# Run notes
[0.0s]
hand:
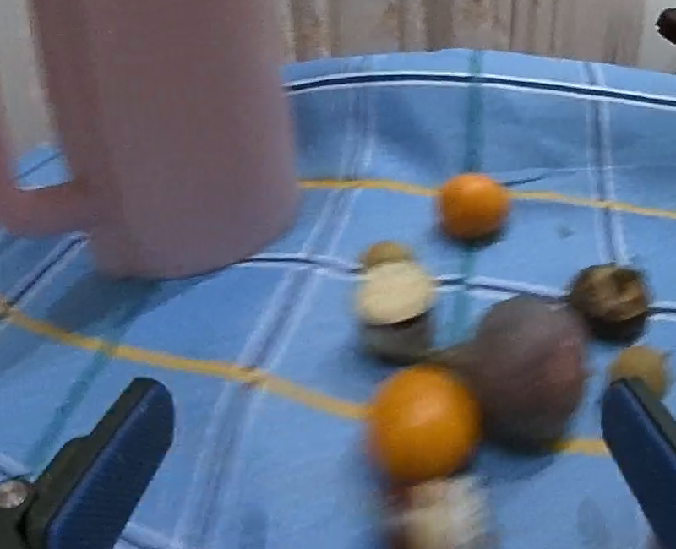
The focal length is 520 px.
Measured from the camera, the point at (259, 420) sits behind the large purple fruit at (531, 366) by 3.7 cm.
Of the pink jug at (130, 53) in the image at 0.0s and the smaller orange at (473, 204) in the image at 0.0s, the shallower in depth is the pink jug.
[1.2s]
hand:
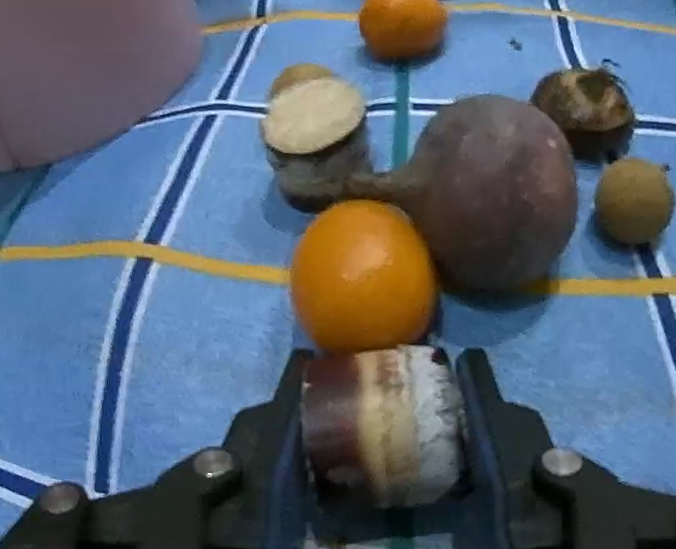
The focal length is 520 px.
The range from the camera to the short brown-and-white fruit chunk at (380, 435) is 9.3 cm.
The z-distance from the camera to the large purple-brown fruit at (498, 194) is 10.9 cm.
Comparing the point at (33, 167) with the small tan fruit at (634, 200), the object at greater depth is the point at (33, 167).
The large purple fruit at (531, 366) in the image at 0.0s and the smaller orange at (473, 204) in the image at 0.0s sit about 12.2 cm from each other.
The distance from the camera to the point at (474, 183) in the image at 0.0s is 25.5 cm.
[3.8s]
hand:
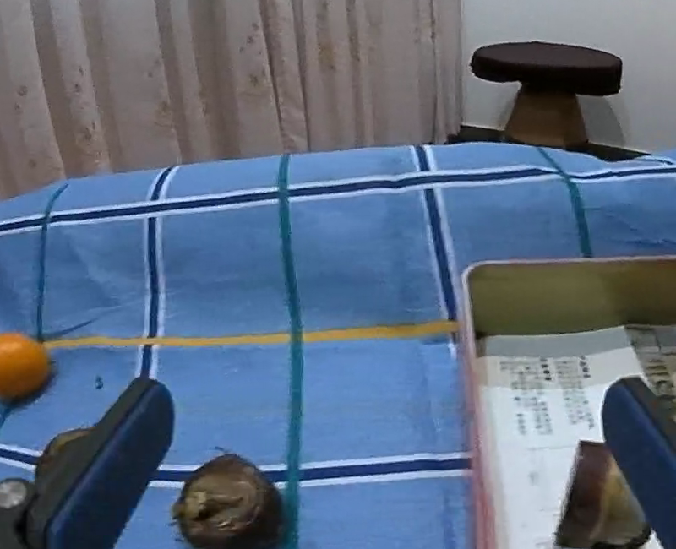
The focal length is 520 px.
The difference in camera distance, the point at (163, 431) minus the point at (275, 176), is -18.0 cm.
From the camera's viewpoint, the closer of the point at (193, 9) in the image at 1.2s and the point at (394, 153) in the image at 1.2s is the point at (394, 153) in the image at 1.2s.
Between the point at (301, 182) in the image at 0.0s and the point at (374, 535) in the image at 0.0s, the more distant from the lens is the point at (301, 182) in the image at 0.0s.
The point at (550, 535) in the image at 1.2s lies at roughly 6.5 cm from the camera.
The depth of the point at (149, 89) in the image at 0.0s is 20.5 cm.
